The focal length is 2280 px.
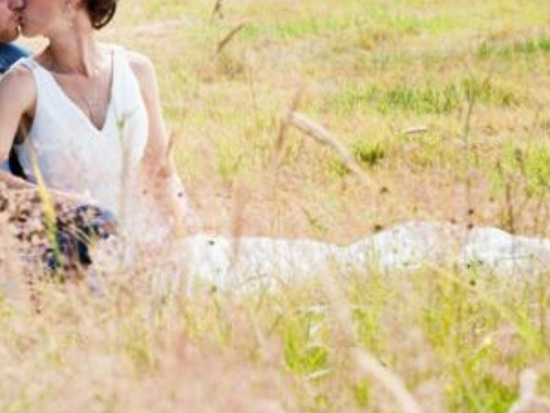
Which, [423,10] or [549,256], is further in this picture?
[423,10]

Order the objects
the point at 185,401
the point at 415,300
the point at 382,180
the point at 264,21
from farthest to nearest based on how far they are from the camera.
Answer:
the point at 264,21 → the point at 382,180 → the point at 415,300 → the point at 185,401

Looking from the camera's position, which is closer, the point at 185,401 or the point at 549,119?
the point at 185,401

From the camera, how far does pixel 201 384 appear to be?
4394 millimetres

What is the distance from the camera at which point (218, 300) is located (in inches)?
233

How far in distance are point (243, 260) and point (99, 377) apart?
183cm

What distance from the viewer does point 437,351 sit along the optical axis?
5466 mm

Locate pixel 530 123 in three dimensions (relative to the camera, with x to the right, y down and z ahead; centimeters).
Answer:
(142, -46, 1271)

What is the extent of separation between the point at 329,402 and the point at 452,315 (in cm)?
80

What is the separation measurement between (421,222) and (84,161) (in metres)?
1.95

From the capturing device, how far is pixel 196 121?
13.0 m

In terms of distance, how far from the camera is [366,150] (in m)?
12.0

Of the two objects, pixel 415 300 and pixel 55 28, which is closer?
pixel 415 300

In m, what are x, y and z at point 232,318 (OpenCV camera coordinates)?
(-0.11, 0.28, 5.75)

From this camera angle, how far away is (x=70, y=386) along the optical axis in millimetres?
4730

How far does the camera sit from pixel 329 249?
270 inches

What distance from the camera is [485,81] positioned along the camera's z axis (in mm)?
14567

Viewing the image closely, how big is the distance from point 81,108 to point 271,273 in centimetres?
274

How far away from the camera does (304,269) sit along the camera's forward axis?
654 cm

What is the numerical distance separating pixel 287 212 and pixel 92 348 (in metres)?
2.36

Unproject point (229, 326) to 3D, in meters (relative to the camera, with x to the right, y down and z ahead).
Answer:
(-0.11, 0.30, 5.64)

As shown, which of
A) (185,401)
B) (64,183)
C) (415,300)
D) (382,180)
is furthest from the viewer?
(382,180)

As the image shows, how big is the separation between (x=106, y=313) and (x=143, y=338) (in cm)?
21
